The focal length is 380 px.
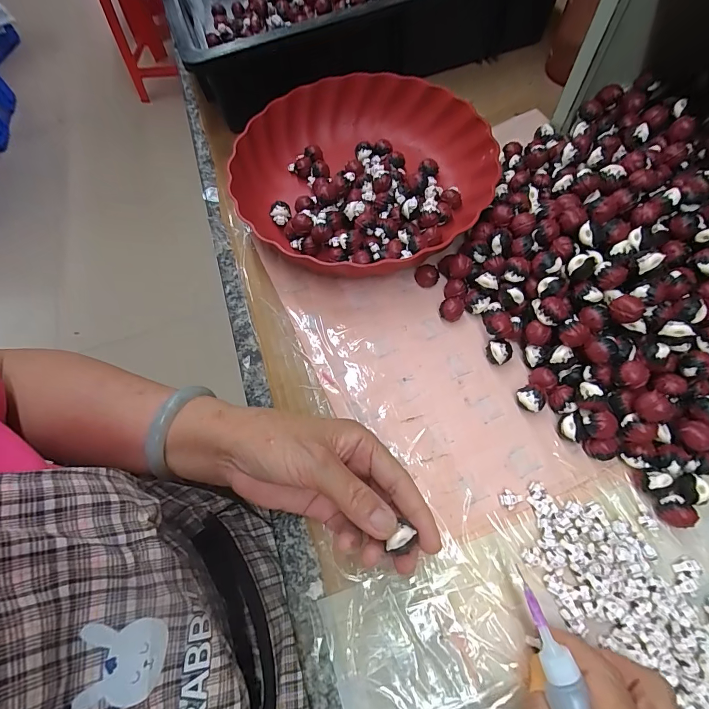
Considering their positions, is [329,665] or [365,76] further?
[365,76]

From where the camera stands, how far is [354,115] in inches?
17.27

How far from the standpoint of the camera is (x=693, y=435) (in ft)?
0.839

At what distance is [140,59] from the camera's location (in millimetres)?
2105

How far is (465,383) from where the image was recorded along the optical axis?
311 millimetres

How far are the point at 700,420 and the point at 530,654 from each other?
0.190m

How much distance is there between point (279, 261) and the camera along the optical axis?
37.5cm

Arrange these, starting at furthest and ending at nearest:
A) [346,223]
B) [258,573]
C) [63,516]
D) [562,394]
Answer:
[346,223], [258,573], [562,394], [63,516]

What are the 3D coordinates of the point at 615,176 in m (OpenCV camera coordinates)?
(0.214, -0.146, 0.314)

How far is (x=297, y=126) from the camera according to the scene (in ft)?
1.375

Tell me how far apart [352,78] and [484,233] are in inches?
9.31

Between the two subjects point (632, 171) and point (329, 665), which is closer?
point (329, 665)

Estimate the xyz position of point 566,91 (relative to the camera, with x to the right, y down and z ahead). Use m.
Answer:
(0.211, -0.262, 0.384)

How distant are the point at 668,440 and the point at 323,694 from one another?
0.286 m

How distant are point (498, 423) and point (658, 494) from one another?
10.8cm

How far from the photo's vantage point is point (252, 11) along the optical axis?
0.542 meters

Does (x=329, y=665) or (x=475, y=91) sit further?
(x=475, y=91)

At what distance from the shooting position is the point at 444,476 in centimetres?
28.1

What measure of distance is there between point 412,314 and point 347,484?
6.88 inches

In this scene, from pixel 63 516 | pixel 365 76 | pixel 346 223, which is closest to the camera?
pixel 63 516

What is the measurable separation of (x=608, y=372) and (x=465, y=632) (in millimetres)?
197

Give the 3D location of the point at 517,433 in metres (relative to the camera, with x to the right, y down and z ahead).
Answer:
(0.124, 0.060, 0.292)

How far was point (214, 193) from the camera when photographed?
434mm
